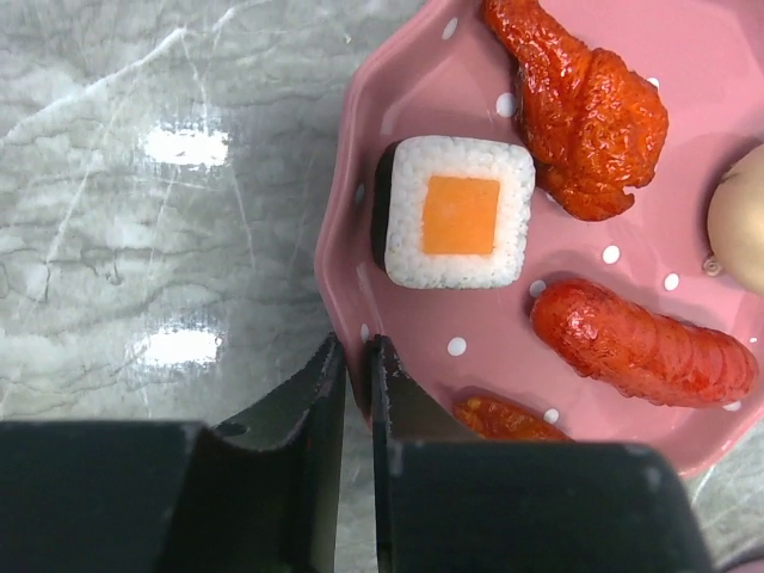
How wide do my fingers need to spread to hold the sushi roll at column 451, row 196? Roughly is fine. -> 4 cm
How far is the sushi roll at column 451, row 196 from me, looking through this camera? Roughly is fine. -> 12 cm
